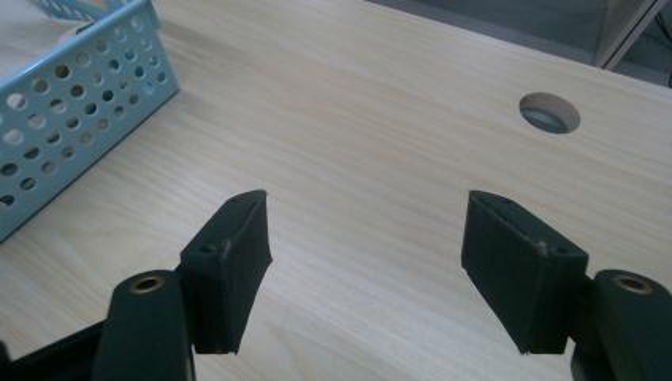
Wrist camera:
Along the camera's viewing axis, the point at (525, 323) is 2.9 inches out.
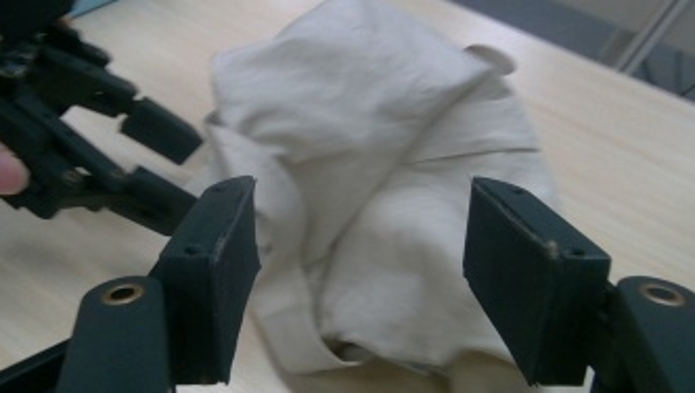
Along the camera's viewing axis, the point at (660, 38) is 56.0 inches out.
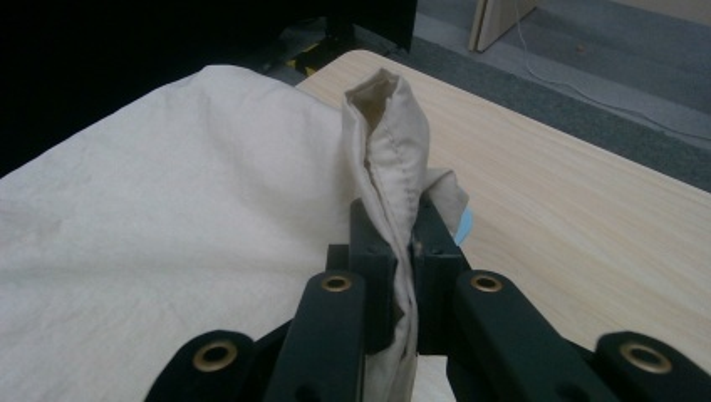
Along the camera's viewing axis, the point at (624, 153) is 49.3 inches out.
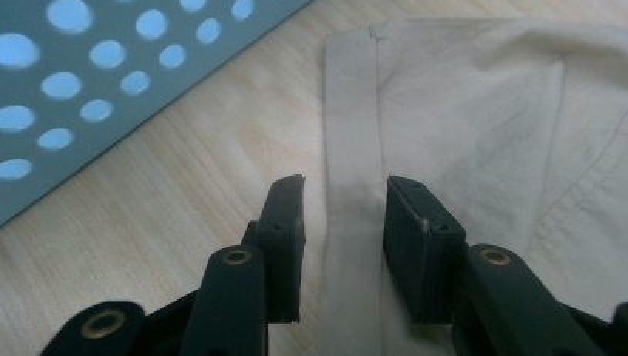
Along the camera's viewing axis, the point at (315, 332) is 3.6 inches out.
